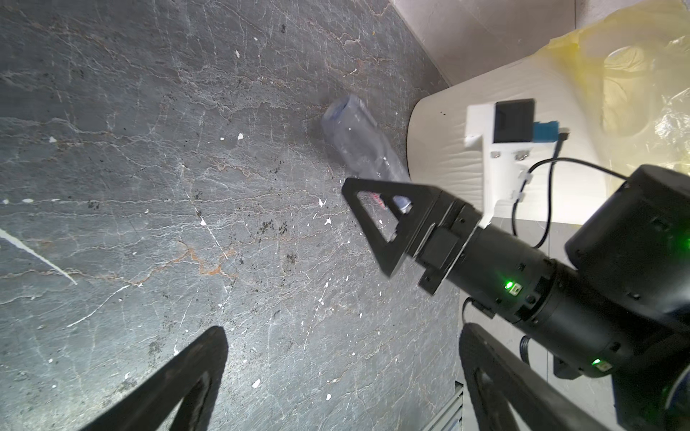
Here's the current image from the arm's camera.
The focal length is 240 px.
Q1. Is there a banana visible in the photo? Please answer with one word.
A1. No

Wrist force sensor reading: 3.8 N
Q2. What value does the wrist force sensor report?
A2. The wrist force sensor reports 3.8 N.

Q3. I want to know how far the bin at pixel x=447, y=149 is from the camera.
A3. Relative to the camera, the bin at pixel x=447, y=149 sits at a depth of 38.0 cm.

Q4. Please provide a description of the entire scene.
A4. A black robotic arm with green indicator lights extends from the right over a dark grey, marble-patterned surface with pale and orange veins. A clear plastic bottle lies on the surface beside a white container lined with a translucent yellow bag. Two dark, blurred gripper fingers are visible at the lower edge of the view.

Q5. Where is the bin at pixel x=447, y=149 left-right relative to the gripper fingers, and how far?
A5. Seen from the wrist camera, the bin at pixel x=447, y=149 is offset from the fingertips by 16.7 cm right.

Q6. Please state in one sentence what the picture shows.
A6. The picture shows a black robotic arm near a transparent bottle and a white container with a yellowish plastic liner.

